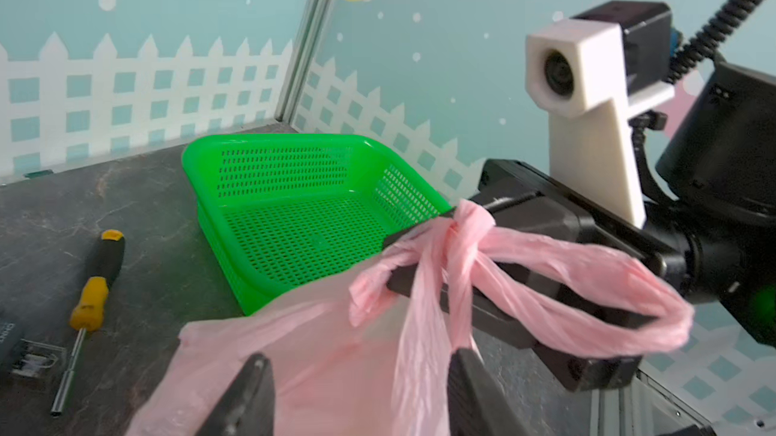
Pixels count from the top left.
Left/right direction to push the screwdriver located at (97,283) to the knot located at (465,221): right.
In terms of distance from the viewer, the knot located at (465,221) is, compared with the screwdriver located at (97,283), closer.
